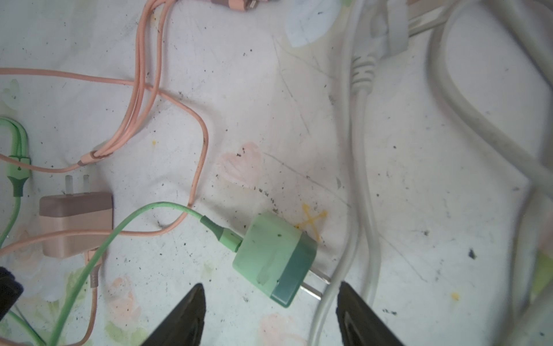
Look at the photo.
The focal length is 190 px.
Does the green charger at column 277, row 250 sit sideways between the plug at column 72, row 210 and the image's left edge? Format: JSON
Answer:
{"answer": "no"}
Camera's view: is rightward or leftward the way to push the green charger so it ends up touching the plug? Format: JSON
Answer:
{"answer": "leftward"}
